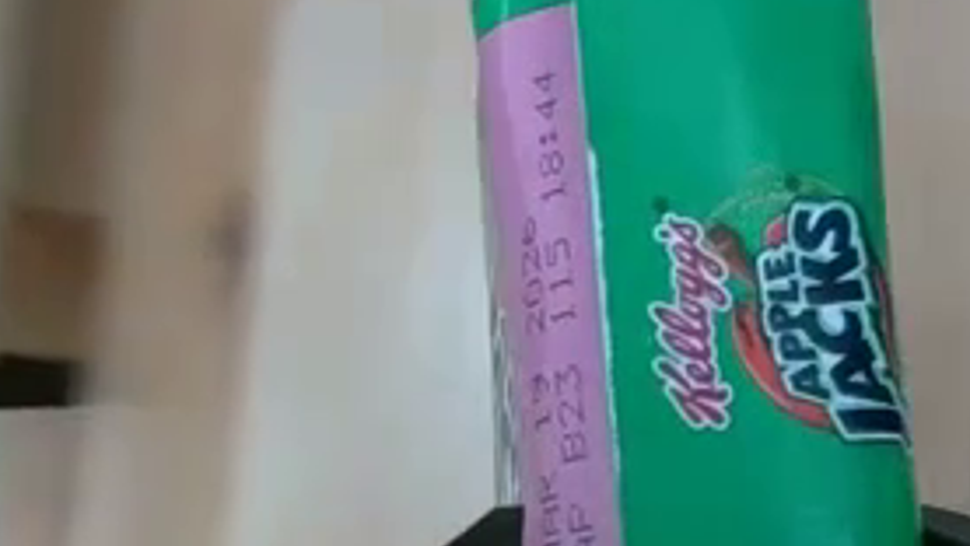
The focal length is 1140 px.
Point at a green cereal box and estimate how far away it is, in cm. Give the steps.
Pixel: (737, 351)
Edges: (509, 421), (905, 402)
Size in pixels = √((905 − 509)² + (421 − 402)²) = 396 px
Real size ≈ 3.1 cm
Distance = focal length × real size / size in pixels = 1140 × 3.1 / 396 = 8.9 cm
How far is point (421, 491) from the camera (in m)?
0.270
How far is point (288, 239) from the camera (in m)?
0.279
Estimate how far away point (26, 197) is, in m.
0.294
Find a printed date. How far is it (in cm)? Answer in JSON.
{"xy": [569, 351], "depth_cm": 8.8}
